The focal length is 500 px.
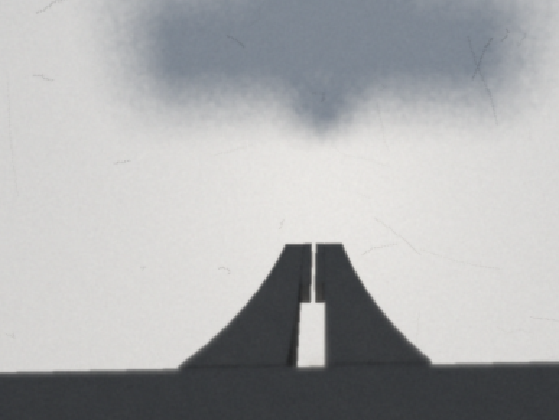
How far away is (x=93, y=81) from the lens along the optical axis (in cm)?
18.1

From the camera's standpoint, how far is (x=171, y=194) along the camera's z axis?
192mm

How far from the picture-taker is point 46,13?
0.572 ft

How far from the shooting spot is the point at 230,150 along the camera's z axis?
0.184 metres

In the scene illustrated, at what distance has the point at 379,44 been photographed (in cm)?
16.6

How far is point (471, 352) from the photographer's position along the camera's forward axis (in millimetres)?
202

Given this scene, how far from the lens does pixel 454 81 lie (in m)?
0.167

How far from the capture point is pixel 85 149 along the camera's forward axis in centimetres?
18.9

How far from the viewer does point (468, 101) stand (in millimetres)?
169
